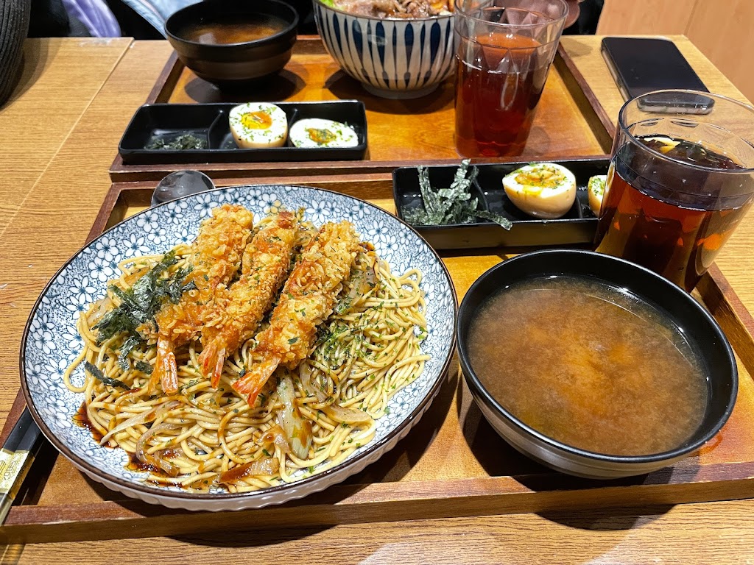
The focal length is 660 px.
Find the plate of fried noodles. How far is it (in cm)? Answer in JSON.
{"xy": [238, 345], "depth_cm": 34.4}
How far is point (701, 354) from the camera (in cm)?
30.6
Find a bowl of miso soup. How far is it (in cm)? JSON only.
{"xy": [594, 363], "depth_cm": 30.5}
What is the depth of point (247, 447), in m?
0.31
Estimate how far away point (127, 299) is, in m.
0.35
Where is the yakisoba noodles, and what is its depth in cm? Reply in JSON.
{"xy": [281, 404], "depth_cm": 31.9}
